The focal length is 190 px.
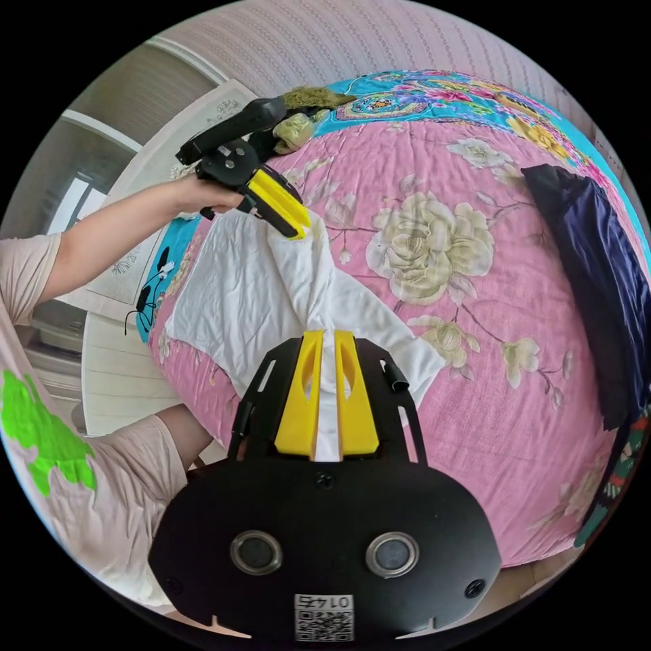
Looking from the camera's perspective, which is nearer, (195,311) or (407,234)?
(407,234)

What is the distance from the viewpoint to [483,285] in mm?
185

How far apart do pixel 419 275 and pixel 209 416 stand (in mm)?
497

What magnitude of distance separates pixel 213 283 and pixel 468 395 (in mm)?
547

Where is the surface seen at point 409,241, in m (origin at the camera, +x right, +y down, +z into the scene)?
(0.123, -0.134, 0.245)

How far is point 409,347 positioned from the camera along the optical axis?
0.214m

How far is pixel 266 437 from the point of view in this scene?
0.197 ft

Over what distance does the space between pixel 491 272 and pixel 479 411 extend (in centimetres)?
17.2

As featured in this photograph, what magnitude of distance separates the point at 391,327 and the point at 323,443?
0.580 feet

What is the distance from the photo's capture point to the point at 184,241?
2.246 feet

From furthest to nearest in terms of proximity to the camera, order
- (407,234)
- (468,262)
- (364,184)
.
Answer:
(364,184), (407,234), (468,262)

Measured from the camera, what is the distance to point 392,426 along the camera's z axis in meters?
0.064

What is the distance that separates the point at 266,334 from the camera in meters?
0.314

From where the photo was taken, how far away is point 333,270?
0.282 m

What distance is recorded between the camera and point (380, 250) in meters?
0.265

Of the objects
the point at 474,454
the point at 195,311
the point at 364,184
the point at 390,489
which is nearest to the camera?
the point at 390,489

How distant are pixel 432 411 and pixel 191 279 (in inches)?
26.82

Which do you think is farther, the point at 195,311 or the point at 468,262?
the point at 195,311

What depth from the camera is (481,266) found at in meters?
0.189

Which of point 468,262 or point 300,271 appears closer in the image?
point 468,262

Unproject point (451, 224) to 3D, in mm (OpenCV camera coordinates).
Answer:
(185, -159, 216)

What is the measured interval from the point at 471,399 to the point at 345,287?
22.2 cm

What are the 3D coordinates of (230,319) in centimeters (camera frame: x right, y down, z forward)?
(-19.6, -2.8, 36.0)
